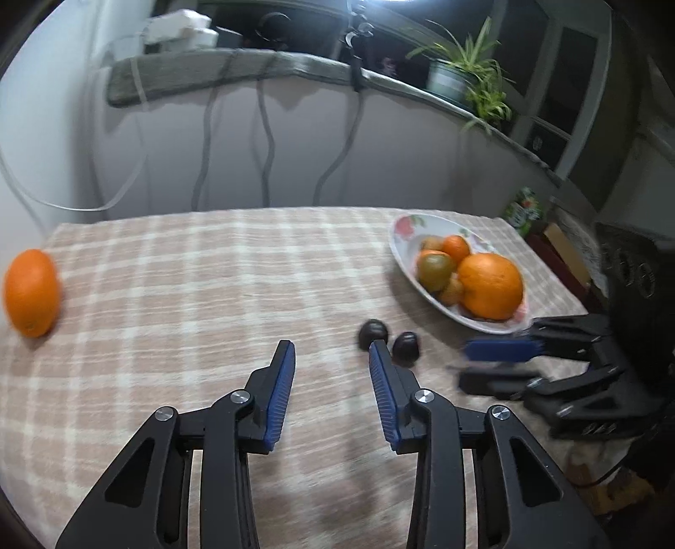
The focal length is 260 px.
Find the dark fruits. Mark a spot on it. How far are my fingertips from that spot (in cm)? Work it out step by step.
Where the fingertips would meet: at (331, 348), depth ≈ 13.1 cm
Dark fruits: at (373, 331), depth ≈ 18.1 cm
Ahead = object depth − fingertip depth = 18.1 − 13.1 = 5.0 cm
Right of the fingertips ≈ 3.0 cm
Down from the fingertips ≈ 0.1 cm
Distance = √(ahead² + right² + down²) = √(5.0² + 3.0² + 0.1²) = 5.8 cm
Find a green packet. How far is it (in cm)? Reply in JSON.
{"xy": [523, 209], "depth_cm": 72.3}
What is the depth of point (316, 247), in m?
0.261
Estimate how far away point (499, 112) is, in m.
0.349
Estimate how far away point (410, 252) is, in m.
0.265
